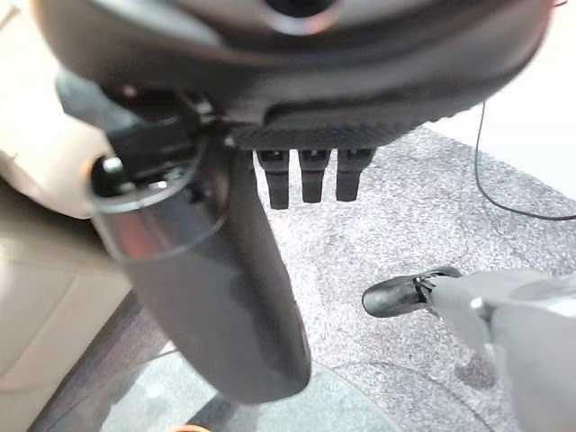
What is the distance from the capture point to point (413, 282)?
493 mm

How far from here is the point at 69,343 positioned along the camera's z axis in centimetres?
55.1

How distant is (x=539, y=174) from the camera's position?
0.51 m

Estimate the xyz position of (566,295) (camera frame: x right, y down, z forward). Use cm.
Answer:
(18.3, 4.6, 17.5)

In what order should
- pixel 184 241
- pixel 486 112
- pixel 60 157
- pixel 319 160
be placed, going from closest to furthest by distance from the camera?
pixel 184 241 → pixel 319 160 → pixel 60 157 → pixel 486 112

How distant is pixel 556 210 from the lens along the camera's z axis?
482 millimetres

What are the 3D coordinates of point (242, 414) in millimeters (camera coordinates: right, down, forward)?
(-38, 163, 235)

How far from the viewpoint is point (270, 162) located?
11.5 cm

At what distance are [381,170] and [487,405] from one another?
0.46m

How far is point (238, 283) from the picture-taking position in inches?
2.91

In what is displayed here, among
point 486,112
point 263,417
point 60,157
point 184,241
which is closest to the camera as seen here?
point 184,241

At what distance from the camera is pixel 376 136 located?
68 millimetres

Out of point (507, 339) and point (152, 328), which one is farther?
point (152, 328)

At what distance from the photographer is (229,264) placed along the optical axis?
2.79 inches

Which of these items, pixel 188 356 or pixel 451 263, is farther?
pixel 451 263

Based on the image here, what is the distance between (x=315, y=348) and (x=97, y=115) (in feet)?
1.82

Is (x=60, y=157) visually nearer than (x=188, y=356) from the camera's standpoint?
No

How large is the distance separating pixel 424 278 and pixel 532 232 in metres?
0.21

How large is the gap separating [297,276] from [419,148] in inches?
14.96

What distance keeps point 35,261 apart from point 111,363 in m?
0.35

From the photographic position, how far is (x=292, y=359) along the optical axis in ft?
0.30

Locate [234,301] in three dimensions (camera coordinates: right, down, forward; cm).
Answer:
(-1.5, 2.1, 7.5)

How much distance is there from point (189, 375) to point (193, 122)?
0.898 ft
